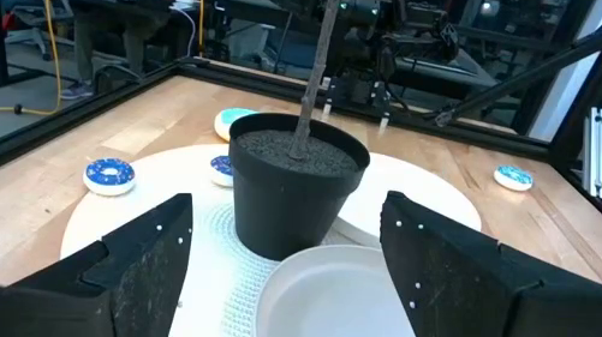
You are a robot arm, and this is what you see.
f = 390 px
**Can the hand, opened 7 cm, get around the blue-iced donut at (x=109, y=174)? (Y/N)**
Y.

**In this picture, how far from the camera is the matte black round pot? Tell me briefly.**
It's roughly 30.1 cm from the lens.

